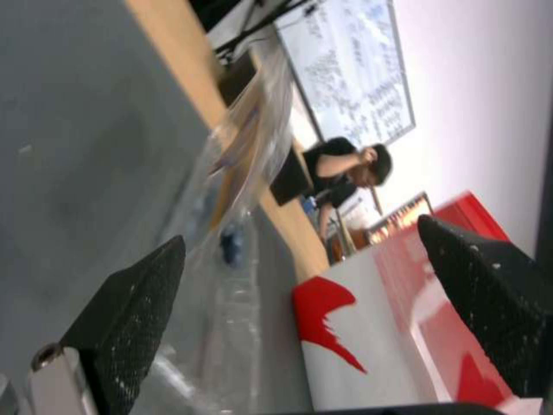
Query: The spot at column 537, row 70 — depth in m? No need to be exact.
Result: approximately 2.5 metres
Query: The spot at column 52, row 45 is how far from the camera in m? No need to be exact.
Result: approximately 0.2 metres
Query: Does the spot at column 29, row 318 appear deeper in the image than the spot at column 538, row 342? Return a boolean.
Result: true
Query: What's the straight distance from the spot at column 538, row 342 over to the spot at column 29, row 318 in m? No need to be exact.
Result: approximately 0.2 metres
Query: how far away is the spot at column 296, row 72 from the camera in this shot
(in m) No need to be exact.
Result: approximately 2.5 metres
Query: Would the spot at column 428, row 36 be more than 4 metres from the camera in this shot? Return a boolean.
Result: false
Query: Could you estimate how far the spot at column 508, row 63 is from the camera in m? No need to be exact.
Result: approximately 2.5 metres
